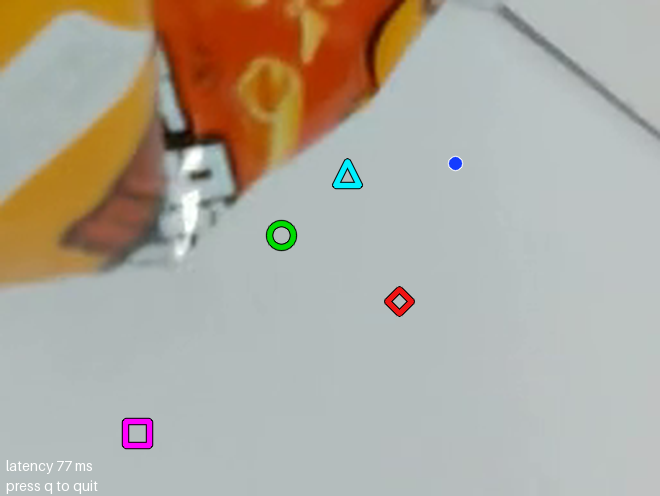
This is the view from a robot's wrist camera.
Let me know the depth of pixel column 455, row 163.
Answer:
about 0.565 m
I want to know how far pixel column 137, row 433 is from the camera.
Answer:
about 0.348 m
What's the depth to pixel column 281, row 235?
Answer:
about 0.438 m
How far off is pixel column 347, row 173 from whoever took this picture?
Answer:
about 0.492 m
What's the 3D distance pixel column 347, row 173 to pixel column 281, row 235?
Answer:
about 0.061 m
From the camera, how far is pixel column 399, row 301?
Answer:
about 0.483 m
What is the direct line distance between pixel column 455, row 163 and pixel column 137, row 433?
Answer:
about 0.245 m
